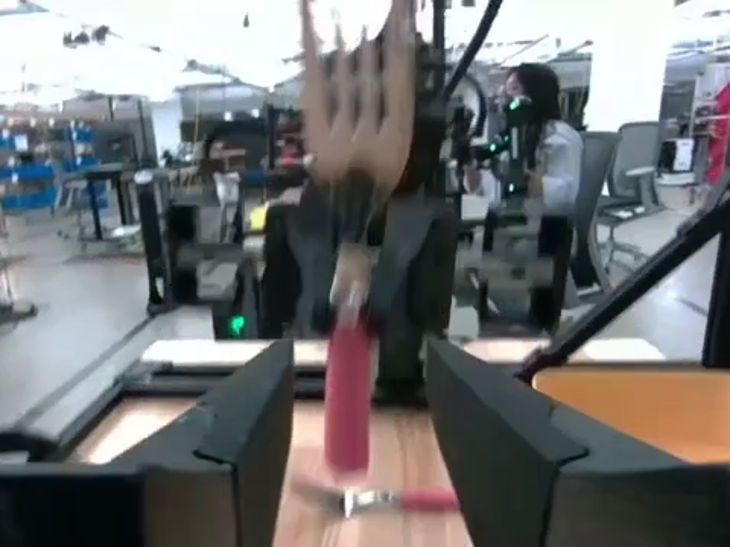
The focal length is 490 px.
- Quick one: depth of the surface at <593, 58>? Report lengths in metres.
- Roughly 4.36 m.
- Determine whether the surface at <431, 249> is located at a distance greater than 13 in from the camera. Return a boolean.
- False
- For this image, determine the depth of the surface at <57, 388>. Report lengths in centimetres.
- Roughly 249 cm.
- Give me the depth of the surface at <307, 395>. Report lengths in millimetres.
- Roughly 622 mm.
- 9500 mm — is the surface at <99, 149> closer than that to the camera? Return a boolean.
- True
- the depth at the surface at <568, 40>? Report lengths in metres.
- Roughly 4.32 m.
